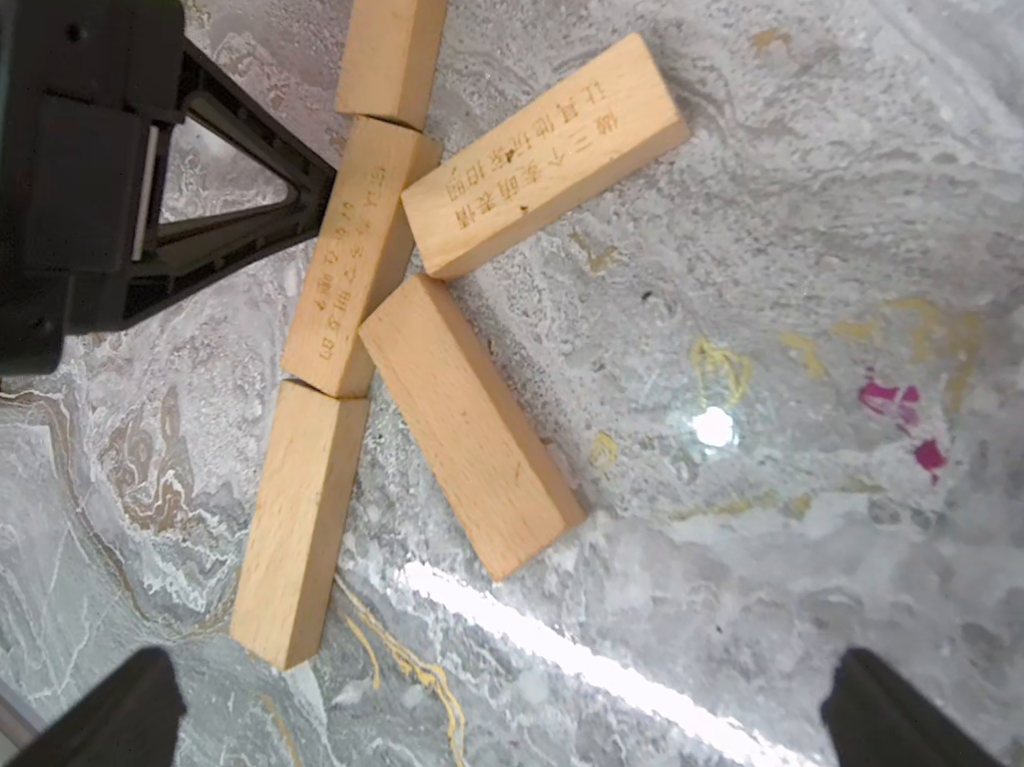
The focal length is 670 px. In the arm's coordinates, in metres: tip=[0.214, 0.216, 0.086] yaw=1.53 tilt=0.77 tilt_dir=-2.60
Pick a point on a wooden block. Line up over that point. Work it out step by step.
Wooden block: at (490, 462)
Where the gripper would land: (647, 579)
Gap right in the picture ~ -0.035 m
Gap up in the picture ~ 0.026 m
Picture right, in the arm's axes = (cos(yaw), sin(yaw)) = (cos(1.53), sin(1.53)) = (0.041, 0.999)
Picture up, in the arm's axes = (-sin(yaw), cos(yaw)) = (-0.999, 0.041)
Move = gap right * picture right + gap up * picture up = -0.035 * (0.041, 0.999) + 0.026 * (-0.999, 0.041) = (-0.027, -0.034) m
New position = tip + move = (0.214, 0.216) + (-0.027, -0.034) = (0.187, 0.182) m
Length of the move = sqrt((-0.027)**2 + (-0.034)**2) = 0.043 m
Already lined up (within 0.02 m)? 0.043 >= 0.02, so no
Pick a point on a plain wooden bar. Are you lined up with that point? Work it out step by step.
Plain wooden bar: at (364, 246)
Where the gripper would land: (647, 579)
Gap right in the picture ~ -0.074 m
Gap up in the picture ~ 0.081 m
Picture right, in the arm's axes = (cos(yaw), sin(yaw)) = (cos(1.53), sin(1.53)) = (0.041, 0.999)
Picture up, in the arm's axes = (-sin(yaw), cos(yaw)) = (-0.999, 0.041)
Move = gap right * picture right + gap up * picture up = -0.074 * (0.041, 0.999) + 0.081 * (-0.999, 0.041) = (-0.084, -0.071) m
New position = tip + move = (0.214, 0.216) + (-0.084, -0.071) = (0.130, 0.145) m
Length of the move = sqrt((-0.084)**2 + (-0.071)**2) = 0.110 m
Lined up (within 0.02 m)? 0.110 >= 0.02, so no
